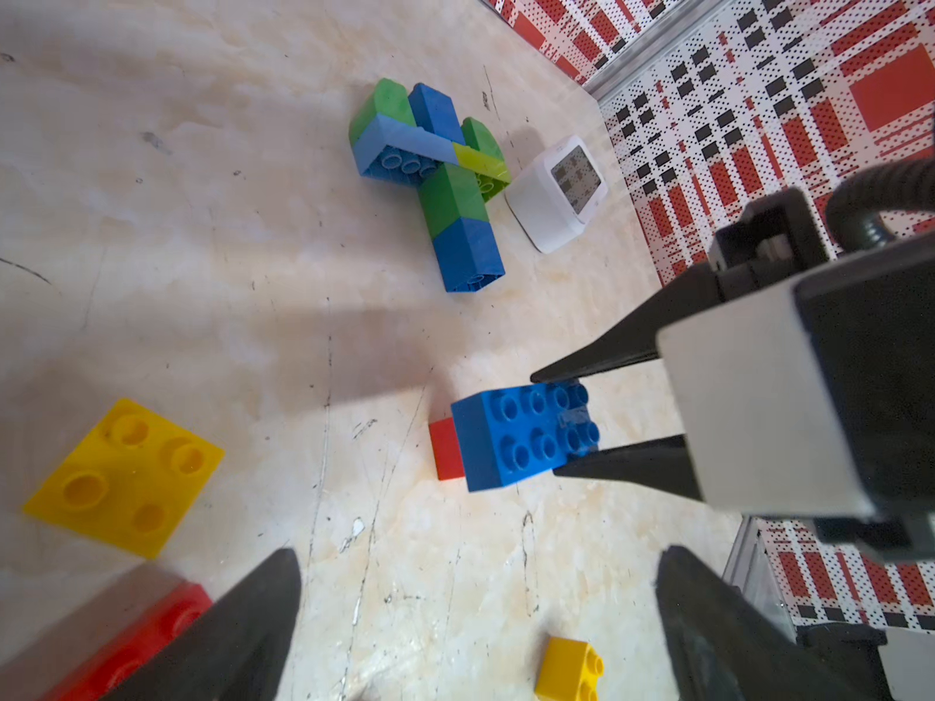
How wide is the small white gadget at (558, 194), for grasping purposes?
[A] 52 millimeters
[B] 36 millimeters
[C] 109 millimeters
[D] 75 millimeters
D
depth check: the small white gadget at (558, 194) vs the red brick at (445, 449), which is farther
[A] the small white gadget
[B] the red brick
A
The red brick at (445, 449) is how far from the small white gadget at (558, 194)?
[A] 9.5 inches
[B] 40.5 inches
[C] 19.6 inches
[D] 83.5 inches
A
